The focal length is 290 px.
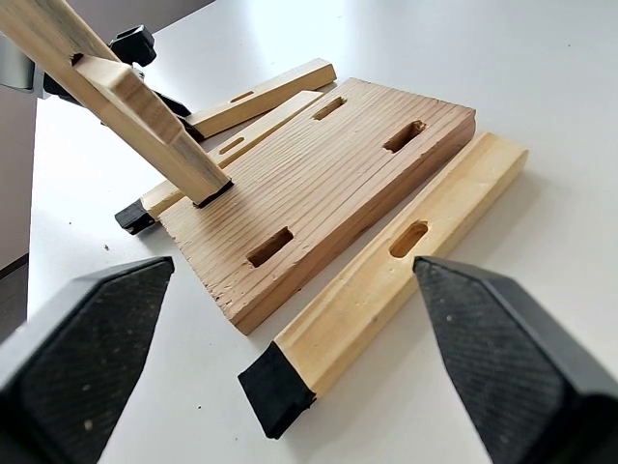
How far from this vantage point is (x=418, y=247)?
0.171 metres

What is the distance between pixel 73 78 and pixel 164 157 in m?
0.062

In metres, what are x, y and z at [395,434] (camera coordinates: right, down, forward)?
(0.044, 0.090, 0.142)

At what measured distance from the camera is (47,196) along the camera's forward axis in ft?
1.208

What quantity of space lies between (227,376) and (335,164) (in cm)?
16.7

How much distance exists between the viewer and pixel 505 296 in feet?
0.200

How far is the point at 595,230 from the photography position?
170mm

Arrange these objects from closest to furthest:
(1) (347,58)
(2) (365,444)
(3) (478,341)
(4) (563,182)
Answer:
(3) (478,341) < (2) (365,444) < (4) (563,182) < (1) (347,58)

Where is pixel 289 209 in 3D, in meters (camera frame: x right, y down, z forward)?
(-0.010, -0.028, 0.212)

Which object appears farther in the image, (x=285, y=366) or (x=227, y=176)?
(x=227, y=176)

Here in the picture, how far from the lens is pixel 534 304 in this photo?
59 millimetres

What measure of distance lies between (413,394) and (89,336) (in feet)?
0.473

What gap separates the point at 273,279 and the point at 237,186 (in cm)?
10.1

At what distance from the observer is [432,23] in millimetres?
361

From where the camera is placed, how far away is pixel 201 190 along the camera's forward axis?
9.15 inches

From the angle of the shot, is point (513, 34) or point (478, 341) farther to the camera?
point (513, 34)

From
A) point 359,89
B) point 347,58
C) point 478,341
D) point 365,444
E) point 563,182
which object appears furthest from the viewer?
point 347,58

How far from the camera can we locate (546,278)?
0.533 feet

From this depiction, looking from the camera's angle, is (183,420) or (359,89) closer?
(183,420)

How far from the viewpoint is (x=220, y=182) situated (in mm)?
238

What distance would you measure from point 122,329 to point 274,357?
0.099 meters

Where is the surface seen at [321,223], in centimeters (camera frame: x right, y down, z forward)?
(1.2, -1.7, 19.7)
